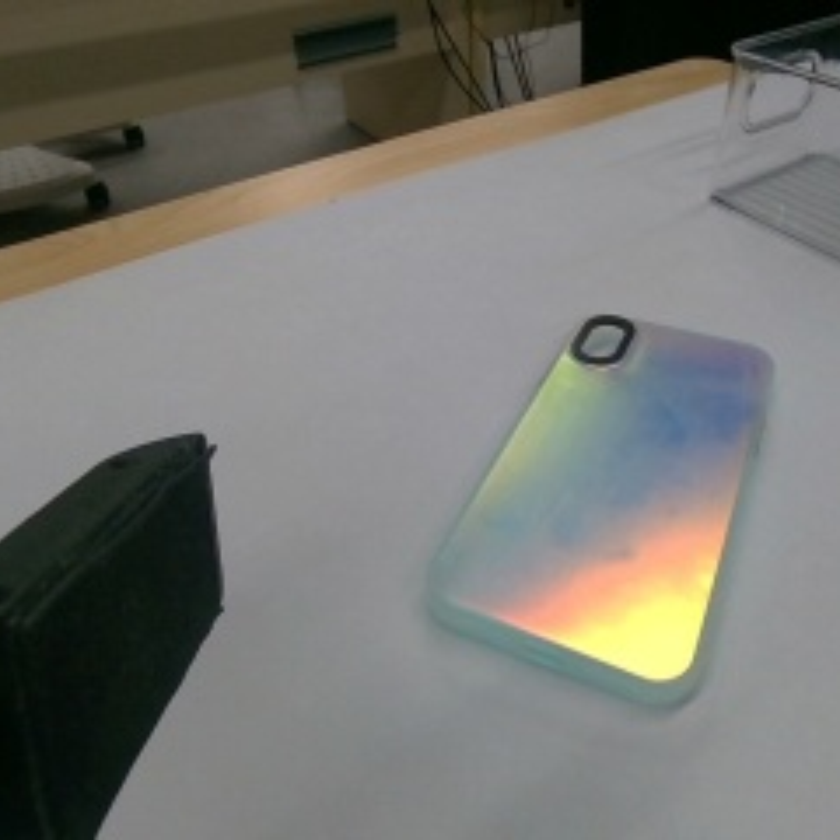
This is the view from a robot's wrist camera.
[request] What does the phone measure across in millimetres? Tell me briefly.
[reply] Side to side, the width of the phone is about 75 mm.
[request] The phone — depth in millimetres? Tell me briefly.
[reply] The phone has a depth from the camera of 231 mm.
